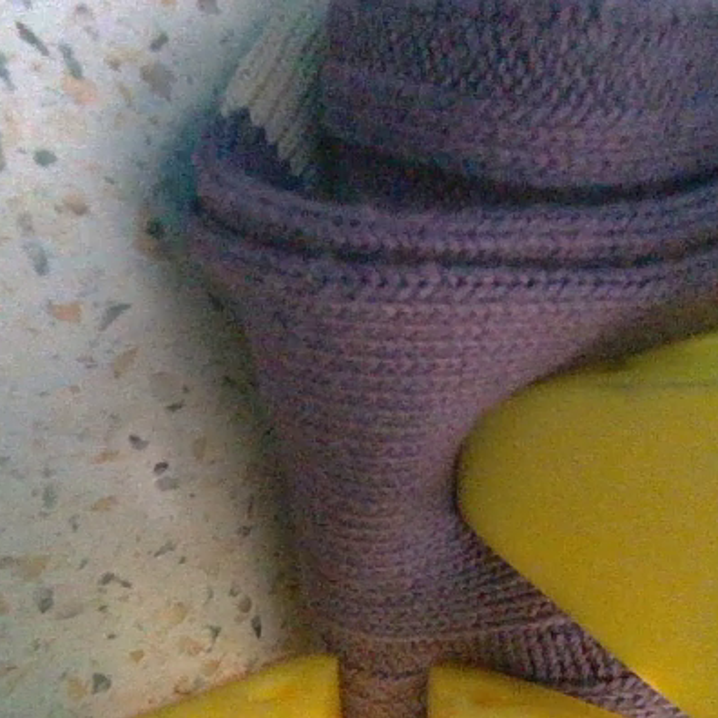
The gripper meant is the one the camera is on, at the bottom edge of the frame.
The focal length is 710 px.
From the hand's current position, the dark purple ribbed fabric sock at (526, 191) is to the right.
